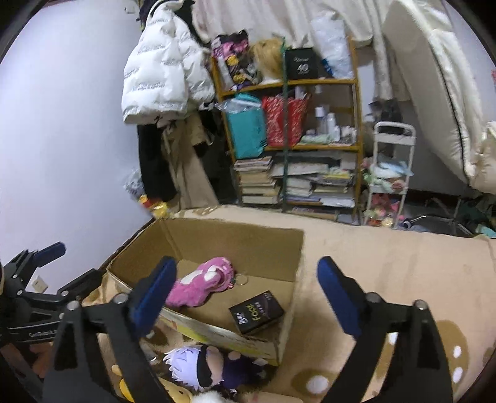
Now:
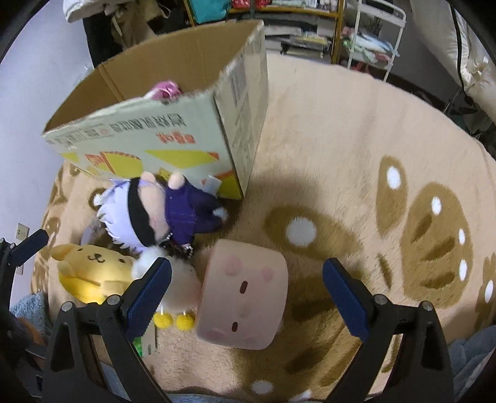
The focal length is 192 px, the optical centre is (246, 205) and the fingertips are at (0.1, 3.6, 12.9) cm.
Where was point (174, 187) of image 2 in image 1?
[232, 358]
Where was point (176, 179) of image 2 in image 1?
[235, 354]
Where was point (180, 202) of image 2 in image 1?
[235, 367]
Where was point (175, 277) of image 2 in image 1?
out of view
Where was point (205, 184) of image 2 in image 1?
[256, 360]
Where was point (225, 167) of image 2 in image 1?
[272, 357]
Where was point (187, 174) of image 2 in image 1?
[243, 353]
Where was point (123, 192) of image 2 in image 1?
[193, 356]
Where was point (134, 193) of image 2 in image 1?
[202, 359]
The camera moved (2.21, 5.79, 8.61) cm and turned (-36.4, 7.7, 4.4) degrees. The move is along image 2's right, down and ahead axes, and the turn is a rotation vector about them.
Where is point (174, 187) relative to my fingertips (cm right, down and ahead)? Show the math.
In image 1: (232, 358)
Lens distortion: too large to triangulate
Depth ≈ 14.0 cm
Right of the camera ≈ -5.5 cm
Down from the camera ≈ -1.4 cm
Offset = (right, down, depth) - fingertips = (-5.5, -1.4, 14.0) - (0.1, 3.6, 12.9) = (-5.6, -5.0, 1.1) cm
Between the fingers? no
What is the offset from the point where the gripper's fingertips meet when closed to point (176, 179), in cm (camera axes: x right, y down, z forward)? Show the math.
In image 1: (235, 354)
Lens distortion: too large to triangulate
Depth ≈ 13.9 cm
Right of the camera ≈ -5.4 cm
Down from the camera ≈ -2.0 cm
Offset = (right, down, depth) - fingertips = (-5.4, -2.0, 13.9) - (0.1, 3.6, 12.9) = (-5.5, -5.6, 1.0) cm
Between the fingers? no
